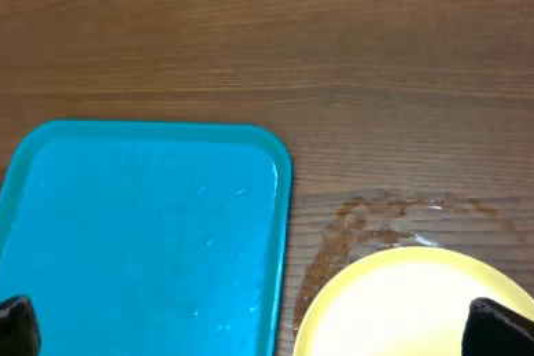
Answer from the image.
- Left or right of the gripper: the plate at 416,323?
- right
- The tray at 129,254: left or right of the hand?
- left
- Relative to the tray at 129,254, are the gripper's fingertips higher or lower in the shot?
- lower
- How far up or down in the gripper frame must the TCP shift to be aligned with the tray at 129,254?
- down 18.5 cm
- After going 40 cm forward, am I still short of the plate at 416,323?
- no
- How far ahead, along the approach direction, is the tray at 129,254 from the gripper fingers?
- roughly 26.9 cm
